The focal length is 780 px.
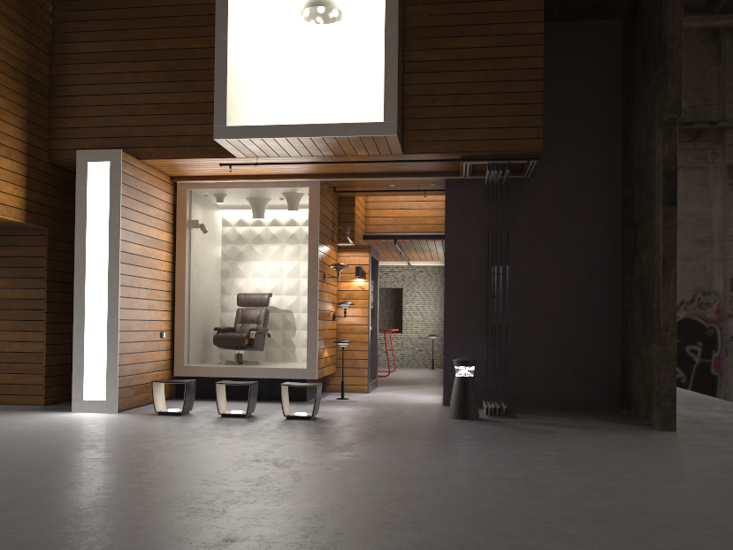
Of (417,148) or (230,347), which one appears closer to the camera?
(417,148)

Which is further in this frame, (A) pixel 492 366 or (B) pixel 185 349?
(B) pixel 185 349

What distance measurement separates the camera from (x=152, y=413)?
8.98 m

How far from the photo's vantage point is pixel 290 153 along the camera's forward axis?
363 inches

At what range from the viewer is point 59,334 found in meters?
9.96

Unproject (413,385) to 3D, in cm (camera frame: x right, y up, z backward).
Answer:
(84, -197, -1397)

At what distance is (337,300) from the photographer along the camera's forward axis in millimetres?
12251

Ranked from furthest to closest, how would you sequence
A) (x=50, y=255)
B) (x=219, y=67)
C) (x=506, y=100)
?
1. (x=50, y=255)
2. (x=506, y=100)
3. (x=219, y=67)

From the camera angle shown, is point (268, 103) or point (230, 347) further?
point (230, 347)

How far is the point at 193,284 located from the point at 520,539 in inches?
314

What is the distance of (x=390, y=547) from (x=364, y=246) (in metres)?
8.75

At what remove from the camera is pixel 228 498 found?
184 inches

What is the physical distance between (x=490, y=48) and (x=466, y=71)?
1.20 feet

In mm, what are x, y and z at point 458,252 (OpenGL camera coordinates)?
(1221, 297, -10511)

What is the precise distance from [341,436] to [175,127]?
4516 mm

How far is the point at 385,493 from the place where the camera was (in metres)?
4.88

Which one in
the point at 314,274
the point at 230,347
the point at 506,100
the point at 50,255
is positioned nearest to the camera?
the point at 506,100

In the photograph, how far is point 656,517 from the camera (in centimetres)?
441

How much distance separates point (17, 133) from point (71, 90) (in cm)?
106

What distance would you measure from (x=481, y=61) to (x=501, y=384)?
395cm

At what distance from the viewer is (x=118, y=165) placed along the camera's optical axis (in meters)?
9.13

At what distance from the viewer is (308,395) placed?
1076 centimetres

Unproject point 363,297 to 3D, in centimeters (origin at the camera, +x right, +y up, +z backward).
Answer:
(-4, -35, -1221)
